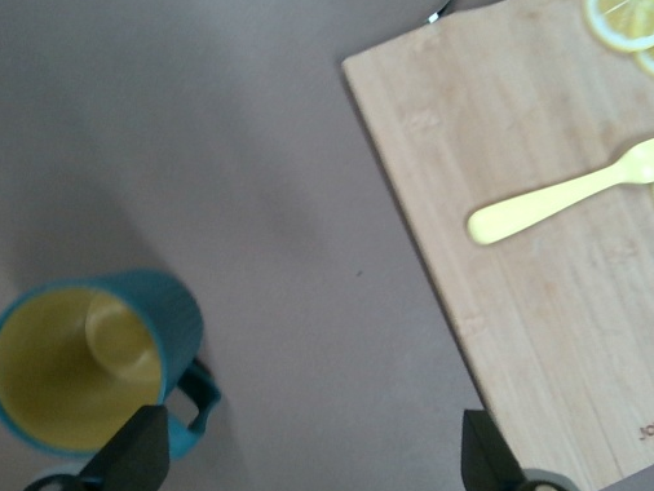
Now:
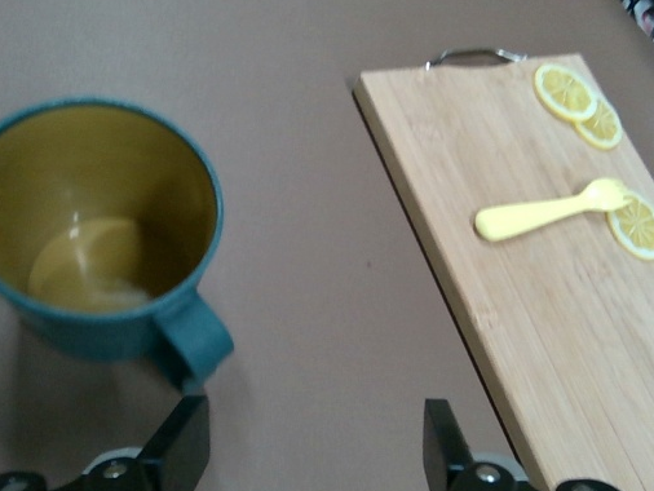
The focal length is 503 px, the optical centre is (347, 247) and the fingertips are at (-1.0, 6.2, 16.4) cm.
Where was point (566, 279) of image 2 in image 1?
[575, 268]
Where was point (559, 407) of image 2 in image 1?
[537, 398]
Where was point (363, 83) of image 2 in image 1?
[347, 73]
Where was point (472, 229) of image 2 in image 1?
[464, 232]
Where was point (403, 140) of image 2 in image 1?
[392, 138]
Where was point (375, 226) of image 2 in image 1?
[366, 233]
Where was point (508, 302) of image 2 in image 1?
[498, 304]
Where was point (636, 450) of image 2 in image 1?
[617, 428]
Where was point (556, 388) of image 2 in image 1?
[538, 381]
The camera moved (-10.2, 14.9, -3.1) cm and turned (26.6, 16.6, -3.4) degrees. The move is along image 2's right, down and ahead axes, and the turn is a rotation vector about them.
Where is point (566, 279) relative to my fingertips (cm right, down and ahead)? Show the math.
Match in image 1: (575, 268)
Lens distortion: small
With the camera's turn undone = (575, 268) rotated by (-26.6, -16.6, 3.4) degrees = (424, 524)
Shift in y = 524 - 279 = 245 px
Pixels from centre = 524 - 247 = 277 px
Depth = (focal length * move down - pixels from centre * move ahead) / shift = (503 * 14.9 - 277 * (-3.1)) / 245 = (7494.7 - (-858.7)) / 245 = 8353.4 / 245 = 34.1 cm
Right of the camera ~ 15.0 cm
Down from the camera ~ 2.2 cm
From the fingertips = (right, down, depth) - fingertips = (15.0, 2.2, 34.1) - (-1.0, 6.2, 16.4) = (16.0, -4.0, 17.7) cm
Is that point where the fingertips would close? no
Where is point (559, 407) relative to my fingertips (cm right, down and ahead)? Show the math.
Match in image 1: (537, 398)
Lens distortion: small
With the camera's turn undone = (537, 398) rotated by (-26.6, -16.6, 3.4) degrees = (394, 706)
Shift in y = 706 - 407 = 299 px
Pixels from centre = 706 - 247 = 459 px
Depth = (focal length * move down - pixels from centre * move ahead) / shift = (503 * 14.9 - 459 * (-3.1)) / 299 = (7494.7 - (-1422.9)) / 299 = 8917.6 / 299 = 29.8 cm
Right of the camera = (x - centre x) * depth / focal length = (559 - 347) * 29.8 / 503 = 12.6 cm
Down from the camera = (y - centre y) * depth / focal length = (407 - 247) * 29.8 / 503 = 9.5 cm
From the fingertips = (right, down, depth) - fingertips = (12.6, 9.5, 29.8) - (-1.0, 6.2, 16.4) = (13.6, 3.3, 13.4) cm
Is that point where the fingertips would close? no
